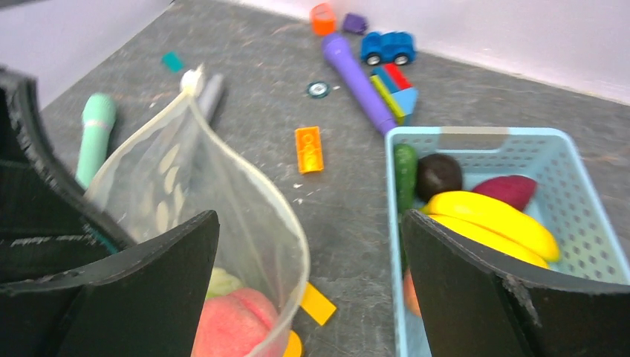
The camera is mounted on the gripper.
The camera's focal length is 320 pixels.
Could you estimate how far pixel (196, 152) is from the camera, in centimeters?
It's 22.8 cm away.
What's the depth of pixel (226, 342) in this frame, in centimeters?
22.5 cm from the camera.
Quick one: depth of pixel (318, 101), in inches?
Around 21.2 in.
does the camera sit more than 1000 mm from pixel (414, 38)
No
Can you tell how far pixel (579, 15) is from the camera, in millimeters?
It's about 459 mm away.
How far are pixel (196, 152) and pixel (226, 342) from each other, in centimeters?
I'd say 13.6 cm.
